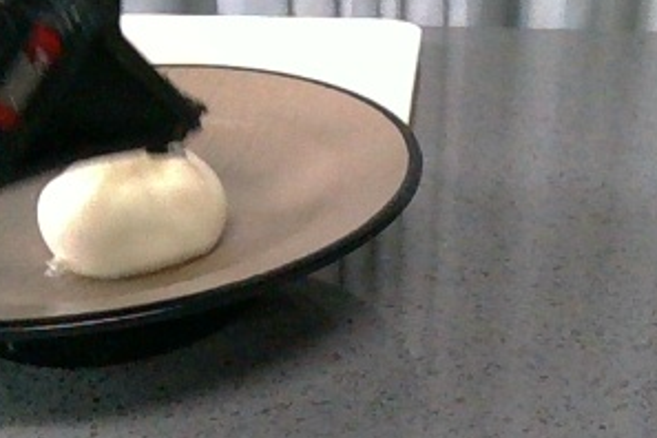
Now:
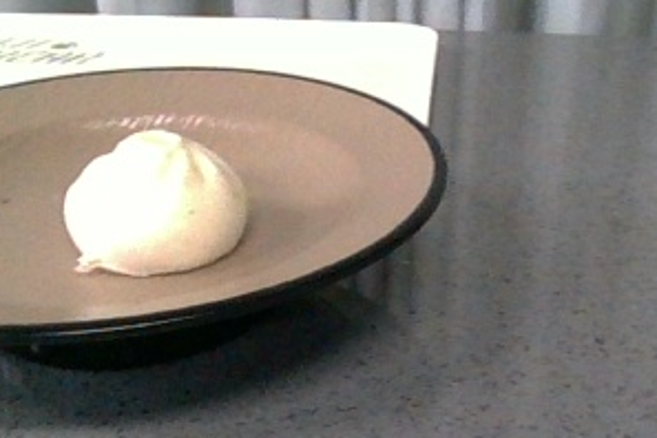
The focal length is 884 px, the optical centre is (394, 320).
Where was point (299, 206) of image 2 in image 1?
[276, 202]
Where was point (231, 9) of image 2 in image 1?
[215, 8]
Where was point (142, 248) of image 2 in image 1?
[115, 248]
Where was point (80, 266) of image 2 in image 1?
[53, 267]
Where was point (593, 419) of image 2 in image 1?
[569, 410]
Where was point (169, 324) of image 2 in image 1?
[138, 318]
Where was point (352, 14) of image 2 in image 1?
[337, 11]
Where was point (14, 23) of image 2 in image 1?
out of view
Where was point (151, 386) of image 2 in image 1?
[126, 382]
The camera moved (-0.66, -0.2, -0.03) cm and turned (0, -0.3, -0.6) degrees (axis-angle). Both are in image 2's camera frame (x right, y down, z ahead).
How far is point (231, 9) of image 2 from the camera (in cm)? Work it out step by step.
Match in image 1: (215, 8)
Lens distortion: small
Corrected for the turn = (215, 8) rotated by (0, 0.3, 0.6) degrees = (223, 6)
Disparity in x = 223 - 231 = -8 px, too small to triangulate
Depth by eye ~ 72.8 cm
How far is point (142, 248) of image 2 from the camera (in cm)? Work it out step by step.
Match in image 1: (115, 248)
Lens distortion: small
Corrected for the turn = (115, 248) rotated by (0, 0.3, 0.6) degrees = (121, 245)
Disparity in x = 121 - 142 = -21 px
Pixels from centre = 121 - 394 = -273 px
Depth = (focal length * move right - pixels from centre * move ahead) / disparity = (884 * (-0.66) - (-273) * (-0.03)) / (-21) = (-583.44 - 8.19) / (-21) = -591.63 / (-21) = 28.2 cm
